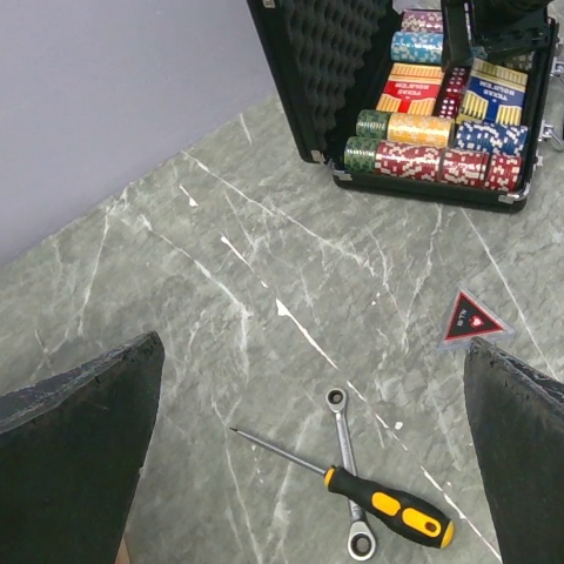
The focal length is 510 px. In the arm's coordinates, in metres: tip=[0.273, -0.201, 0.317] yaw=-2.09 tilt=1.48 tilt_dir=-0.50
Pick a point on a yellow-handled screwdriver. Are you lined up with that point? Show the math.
Yellow-handled screwdriver: at (389, 515)
Going straight down, the gripper lands at: (383, 513)
Offset right in the image ≈ 0.005 m
Offset up in the image ≈ -0.002 m
Image right, in the arm's axes = (cos(yaw), sin(yaw)) = (cos(-2.09), sin(-2.09)) = (-0.496, -0.868)
Image up, in the arm's axes = (-sin(yaw), cos(yaw)) = (0.868, -0.496)
Move = offset right × image right + offset up × image up = 0.005 × (-0.496, -0.868) + (-0.002) × (0.868, -0.496) = (-0.004, -0.003) m
New position = tip + move = (0.273, -0.201) + (-0.004, -0.003) = (0.269, -0.204) m
Length of the move = √((-0.004)² + (-0.003)²) = 0.005 m
Lined up (within 0.02 m)? 0.005 < 0.02, so yes
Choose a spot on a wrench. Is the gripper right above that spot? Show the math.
Wrench: at (343, 437)
Going straight down, the gripper lands at: (383, 513)
Offset right in the image ≈ -0.033 m
Offset up in the image ≈ 0.064 m
Image right, in the arm's axes = (cos(yaw), sin(yaw)) = (cos(-2.09), sin(-2.09)) = (-0.496, -0.868)
Image up, in the arm's axes = (-sin(yaw), cos(yaw)) = (0.868, -0.496)
Move = offset right × image right + offset up × image up = -0.033 × (-0.496, -0.868) + 0.064 × (0.868, -0.496) = (0.072, -0.003) m
New position = tip + move = (0.273, -0.201) + (0.072, -0.003) = (0.345, -0.204) m
Length of the move = √(0.072² + (-0.003)²) = 0.072 m
Lined up (within 0.02 m)? 0.072 ≥ 0.02, so no
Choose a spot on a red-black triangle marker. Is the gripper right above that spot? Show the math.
Red-black triangle marker: at (469, 321)
Going straight down, the gripper lands at: (383, 513)
Offset right in the image ≈ 0.085 m
Offset up in the image ≈ 0.165 m
Image right, in the arm's axes = (cos(yaw), sin(yaw)) = (cos(-2.09), sin(-2.09)) = (-0.496, -0.868)
Image up, in the arm's axes = (-sin(yaw), cos(yaw)) = (0.868, -0.496)
Move = offset right × image right + offset up × image up = 0.085 × (-0.496, -0.868) + 0.165 × (0.868, -0.496) = (0.101, -0.156) m
New position = tip + move = (0.273, -0.201) + (0.101, -0.156) = (0.374, -0.357) m
Length of the move = √(0.101² + (-0.156)²) = 0.186 m
Lined up (within 0.02 m)? 0.186 ≥ 0.02, so no
